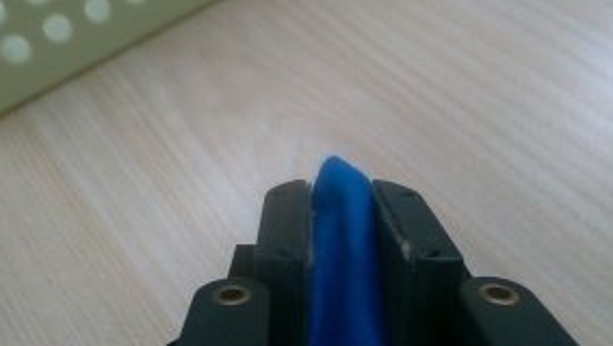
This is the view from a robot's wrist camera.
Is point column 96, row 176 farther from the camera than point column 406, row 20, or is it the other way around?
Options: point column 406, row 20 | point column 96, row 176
point column 406, row 20

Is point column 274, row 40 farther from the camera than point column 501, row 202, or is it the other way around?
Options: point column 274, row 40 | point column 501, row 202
point column 274, row 40

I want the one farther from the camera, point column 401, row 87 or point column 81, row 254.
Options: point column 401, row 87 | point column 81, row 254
point column 401, row 87

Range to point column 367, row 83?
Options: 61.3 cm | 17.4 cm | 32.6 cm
17.4 cm

